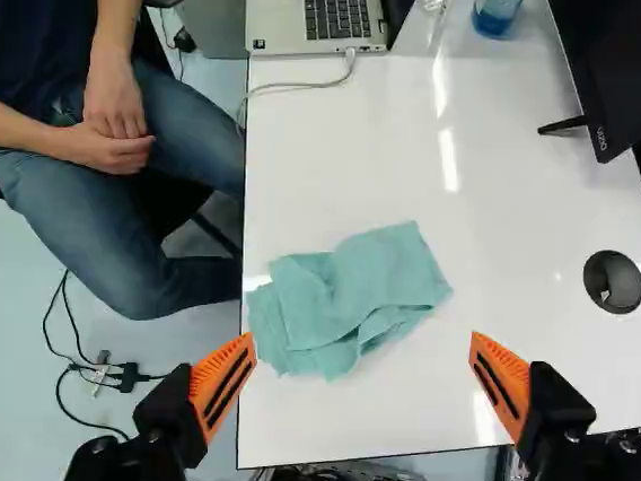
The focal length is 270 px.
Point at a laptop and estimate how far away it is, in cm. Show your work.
Position in the image: (281, 25)
Edges: (246, 26), (401, 26)
Size in pixels = 401 - 246 = 155 px
Physical size ≈ 24.4 cm
Distance from the camera = focal length · physical size / size in pixels = 270 · 24.4 / 155 = 42.5 cm
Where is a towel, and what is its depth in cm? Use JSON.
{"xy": [328, 307], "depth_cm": 31.6}
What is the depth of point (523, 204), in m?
0.387
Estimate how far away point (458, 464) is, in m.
0.993
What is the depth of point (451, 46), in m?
0.445
